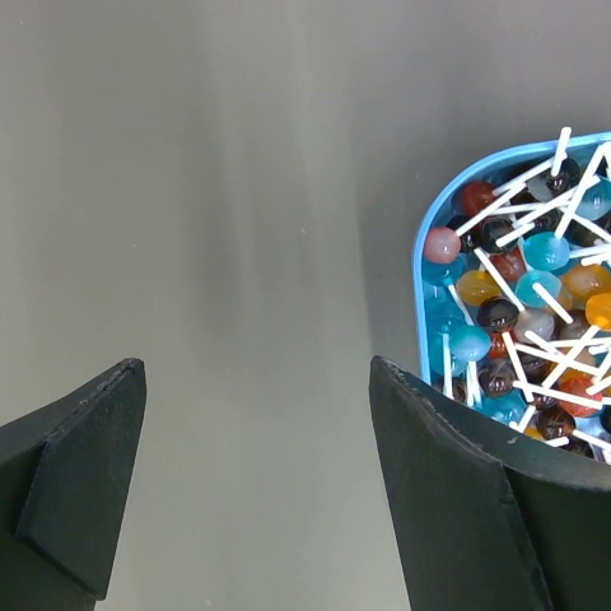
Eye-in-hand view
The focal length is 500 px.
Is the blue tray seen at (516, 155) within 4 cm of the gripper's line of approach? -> no
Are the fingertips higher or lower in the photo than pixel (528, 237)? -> The fingertips are lower in the photo.
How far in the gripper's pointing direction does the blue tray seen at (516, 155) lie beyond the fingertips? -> About 0.059 m, forward only.
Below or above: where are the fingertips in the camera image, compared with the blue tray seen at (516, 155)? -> The fingertips appear below the blue tray seen at (516, 155) in the camera image.
